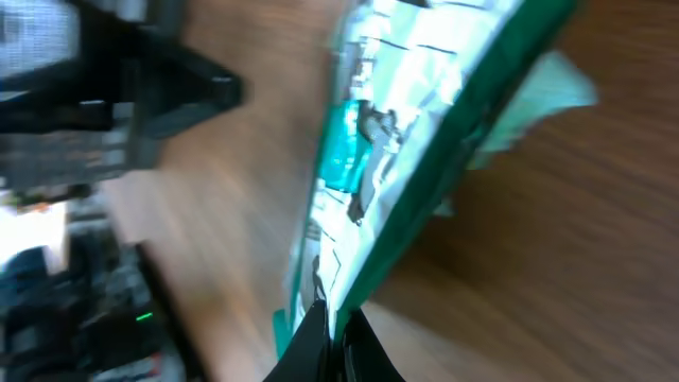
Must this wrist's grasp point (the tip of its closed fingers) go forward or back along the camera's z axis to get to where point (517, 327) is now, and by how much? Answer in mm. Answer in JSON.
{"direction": "forward", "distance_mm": 59}

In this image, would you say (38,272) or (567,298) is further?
(38,272)

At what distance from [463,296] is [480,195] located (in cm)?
5.1

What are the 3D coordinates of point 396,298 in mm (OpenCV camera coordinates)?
(35, 63, 199)

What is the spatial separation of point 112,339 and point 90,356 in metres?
0.024

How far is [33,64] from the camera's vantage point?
0.318 ft

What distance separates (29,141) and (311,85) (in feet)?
1.076

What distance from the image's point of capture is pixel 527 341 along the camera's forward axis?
0.495 feet

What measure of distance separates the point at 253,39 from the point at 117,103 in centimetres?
13.4

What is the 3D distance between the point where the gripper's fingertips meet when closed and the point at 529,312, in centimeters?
10.4

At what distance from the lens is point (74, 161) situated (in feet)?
1.329

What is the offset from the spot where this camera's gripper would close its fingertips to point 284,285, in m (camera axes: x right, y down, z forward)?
(-0.041, 0.041, 0.179)

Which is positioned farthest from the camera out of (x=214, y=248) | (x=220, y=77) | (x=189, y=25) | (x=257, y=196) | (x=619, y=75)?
(x=189, y=25)

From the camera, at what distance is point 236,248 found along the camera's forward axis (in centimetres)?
32.6

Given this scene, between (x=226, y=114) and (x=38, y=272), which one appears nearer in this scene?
(x=226, y=114)

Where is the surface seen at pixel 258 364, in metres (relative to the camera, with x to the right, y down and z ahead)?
(-0.069, 0.155, 0.305)

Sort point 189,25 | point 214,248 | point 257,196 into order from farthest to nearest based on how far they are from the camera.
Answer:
point 189,25 > point 214,248 > point 257,196

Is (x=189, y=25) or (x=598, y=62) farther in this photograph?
(x=189, y=25)

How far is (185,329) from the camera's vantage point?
16.42 inches

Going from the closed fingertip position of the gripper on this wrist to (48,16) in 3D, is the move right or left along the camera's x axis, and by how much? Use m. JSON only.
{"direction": "left", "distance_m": 0.080}

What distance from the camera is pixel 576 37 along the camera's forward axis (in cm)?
13.6

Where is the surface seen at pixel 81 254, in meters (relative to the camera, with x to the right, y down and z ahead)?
(-1.591, 0.400, 2.126)

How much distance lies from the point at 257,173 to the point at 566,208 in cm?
22.6

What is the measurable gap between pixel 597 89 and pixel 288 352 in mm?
146

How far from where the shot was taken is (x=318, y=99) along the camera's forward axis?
0.794ft

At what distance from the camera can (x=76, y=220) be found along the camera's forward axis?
6.952ft

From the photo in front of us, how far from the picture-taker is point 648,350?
0.123m
